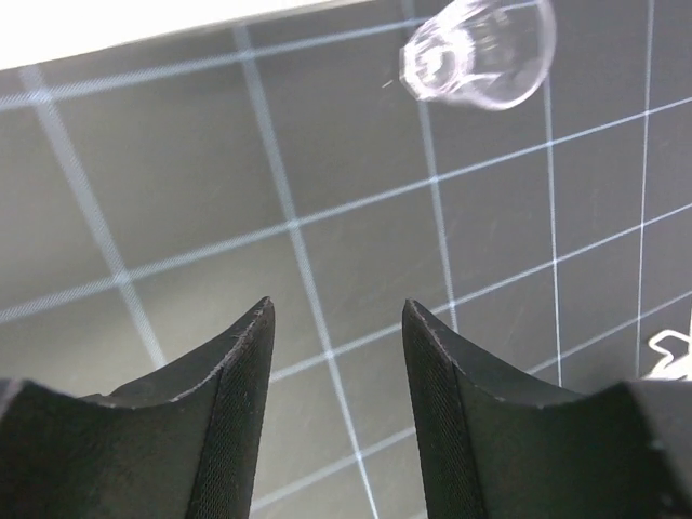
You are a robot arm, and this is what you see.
Could you estimate how far the point at (198, 336) is from the camera?
27.8 cm

depth of the point at (49, 413)
3.9 cm

Tell me how far into the scene the point at (628, 265) sits, measured from the camera.
41.2 cm

does the point at (4, 92) sit closer to the lens than the point at (240, 307) does
Yes

